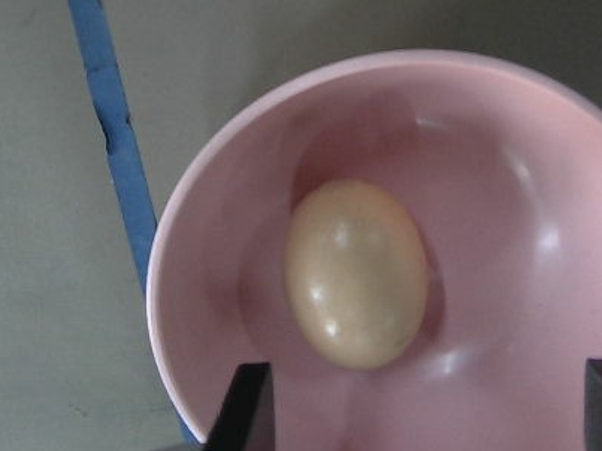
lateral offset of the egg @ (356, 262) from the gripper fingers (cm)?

left 1.7 centimetres

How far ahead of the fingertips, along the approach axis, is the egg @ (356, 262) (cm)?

3.7 centimetres

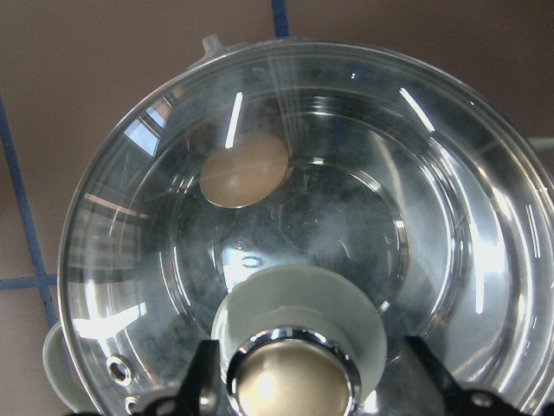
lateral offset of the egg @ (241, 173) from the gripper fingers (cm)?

left 3.5 centimetres

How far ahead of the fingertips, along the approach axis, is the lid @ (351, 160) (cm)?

10.5 centimetres

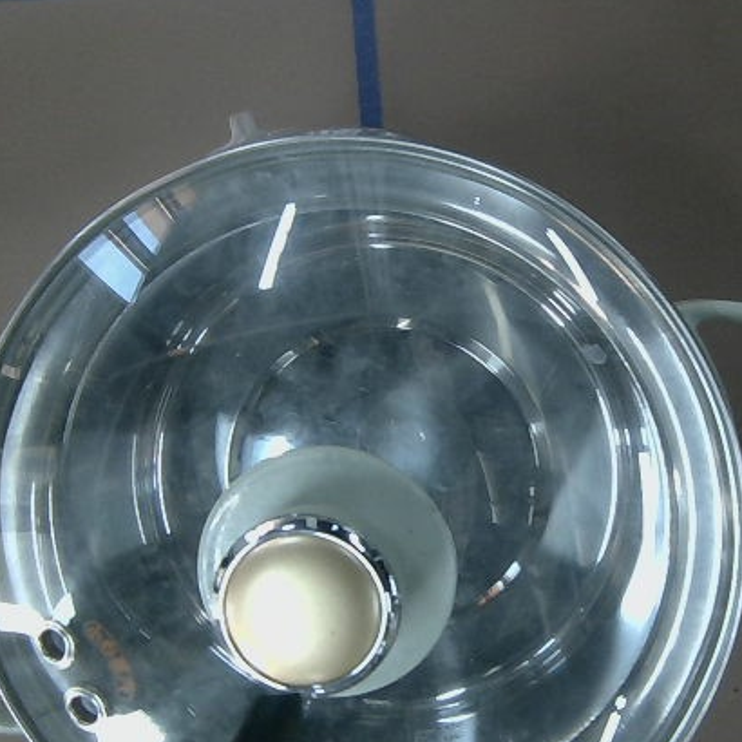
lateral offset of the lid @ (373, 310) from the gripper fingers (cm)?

left 5.8 centimetres

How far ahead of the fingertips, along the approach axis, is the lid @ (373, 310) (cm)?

17.7 centimetres

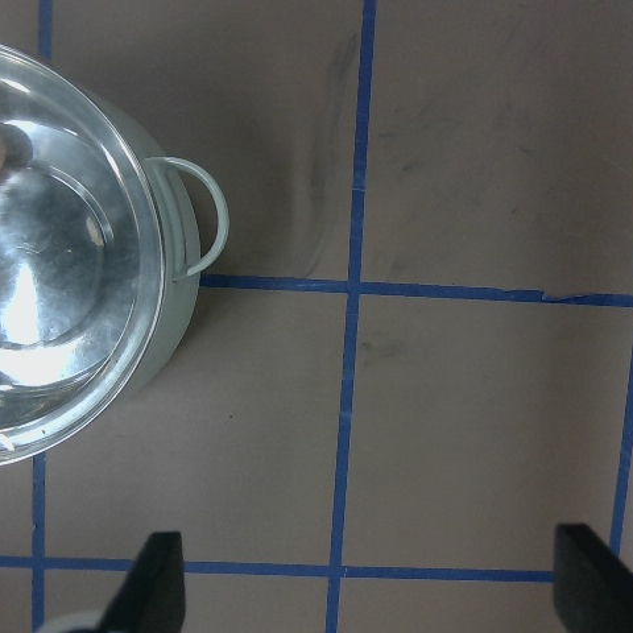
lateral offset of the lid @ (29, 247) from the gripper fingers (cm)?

left 21.8 centimetres

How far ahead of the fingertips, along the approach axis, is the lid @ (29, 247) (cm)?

28.3 centimetres

